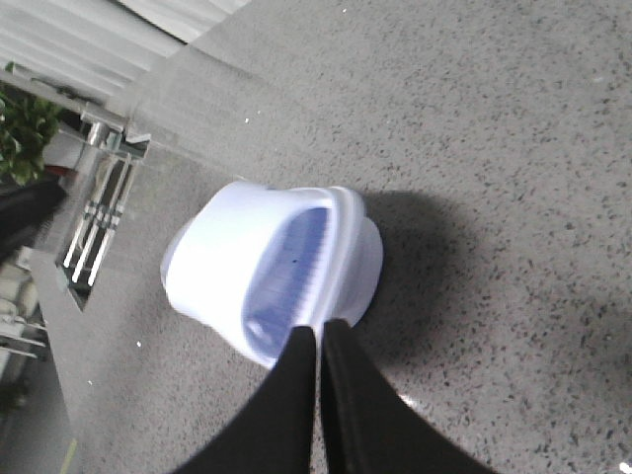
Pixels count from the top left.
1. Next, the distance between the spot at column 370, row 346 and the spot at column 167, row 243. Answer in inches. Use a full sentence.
The straight-line distance between the spot at column 370, row 346 and the spot at column 167, row 243 is 16.1 inches.
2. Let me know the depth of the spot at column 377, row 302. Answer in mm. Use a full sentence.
The z-distance from the camera to the spot at column 377, row 302 is 276 millimetres.
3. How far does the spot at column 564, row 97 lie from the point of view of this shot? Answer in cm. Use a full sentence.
The spot at column 564, row 97 sits 22.5 centimetres from the camera.
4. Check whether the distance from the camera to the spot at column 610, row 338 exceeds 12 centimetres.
Yes.
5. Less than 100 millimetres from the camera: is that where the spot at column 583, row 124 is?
No.
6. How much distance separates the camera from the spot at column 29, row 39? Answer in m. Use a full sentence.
Looking through the camera, the spot at column 29, row 39 is about 1.178 metres away.
